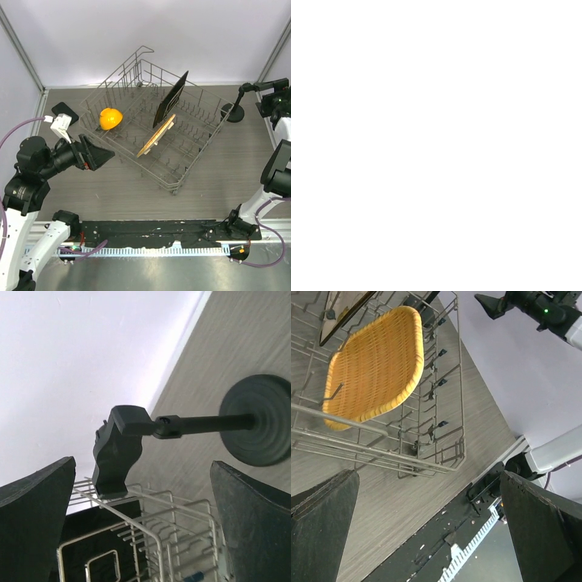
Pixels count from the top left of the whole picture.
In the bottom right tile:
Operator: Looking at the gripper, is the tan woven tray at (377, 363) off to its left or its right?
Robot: Left.
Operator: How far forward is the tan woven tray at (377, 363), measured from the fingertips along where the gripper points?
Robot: 28 cm.
